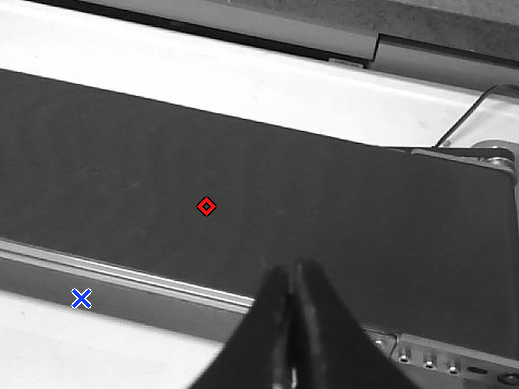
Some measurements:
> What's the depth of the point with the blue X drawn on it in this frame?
Close to 37.0 centimeters.
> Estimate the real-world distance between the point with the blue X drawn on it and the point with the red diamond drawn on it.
It's about 10.3 centimeters.
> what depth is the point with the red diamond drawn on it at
Depth: 35.8 centimeters.
